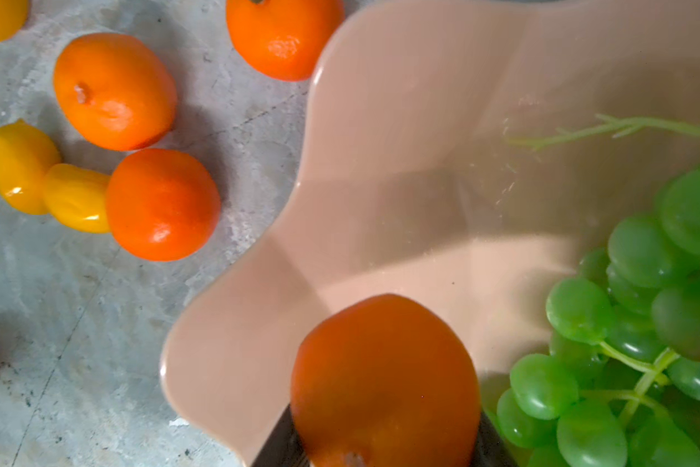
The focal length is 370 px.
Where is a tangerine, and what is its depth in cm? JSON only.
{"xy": [383, 393], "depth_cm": 7.0}
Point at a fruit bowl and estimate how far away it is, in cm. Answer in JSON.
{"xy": [439, 215], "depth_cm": 13.2}
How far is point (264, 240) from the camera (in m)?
0.108
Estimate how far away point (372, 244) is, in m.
0.126
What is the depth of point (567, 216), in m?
0.132
